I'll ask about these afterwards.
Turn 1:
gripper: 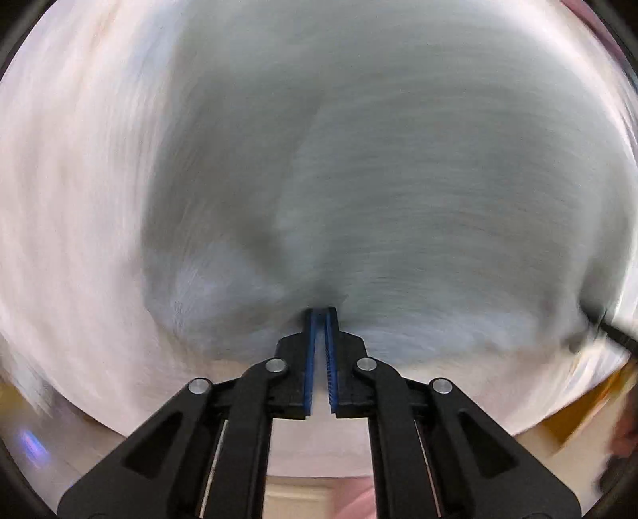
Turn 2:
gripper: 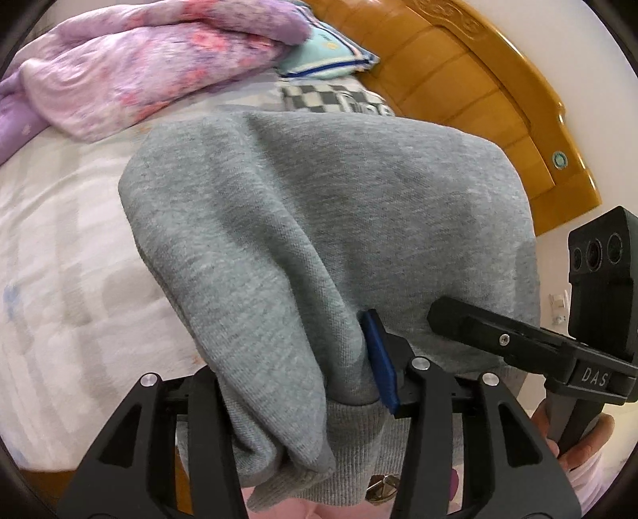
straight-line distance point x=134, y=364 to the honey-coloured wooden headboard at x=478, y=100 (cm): 113.2
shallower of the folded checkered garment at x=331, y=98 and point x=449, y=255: point x=449, y=255
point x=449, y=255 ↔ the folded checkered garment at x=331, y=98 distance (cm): 58.7
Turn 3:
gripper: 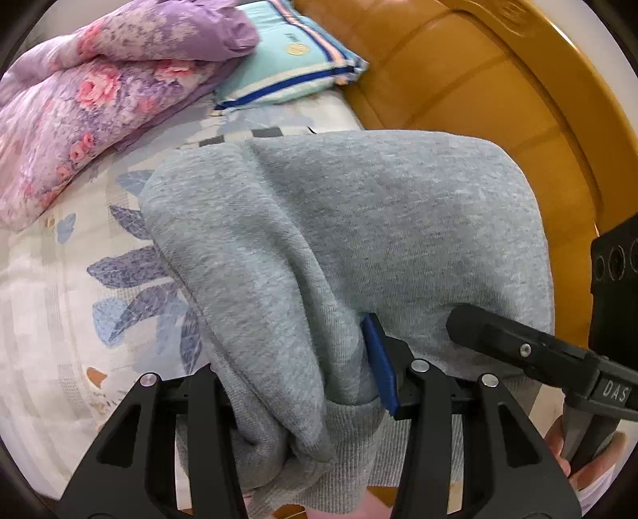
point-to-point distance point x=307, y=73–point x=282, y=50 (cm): 10.8
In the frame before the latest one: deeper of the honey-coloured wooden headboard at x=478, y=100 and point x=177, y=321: honey-coloured wooden headboard at x=478, y=100
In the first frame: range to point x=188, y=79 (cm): 9.8
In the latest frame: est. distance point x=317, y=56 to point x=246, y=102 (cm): 23.3
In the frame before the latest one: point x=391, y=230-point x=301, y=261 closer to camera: point x=301, y=261
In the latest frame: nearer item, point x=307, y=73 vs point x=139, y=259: point x=139, y=259
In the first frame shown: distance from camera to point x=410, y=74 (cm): 9.1
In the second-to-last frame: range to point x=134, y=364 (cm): 33.0
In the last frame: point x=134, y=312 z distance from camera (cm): 34.2
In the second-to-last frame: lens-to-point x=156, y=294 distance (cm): 39.4
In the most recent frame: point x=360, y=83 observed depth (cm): 54.2
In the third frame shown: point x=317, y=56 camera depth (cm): 48.5
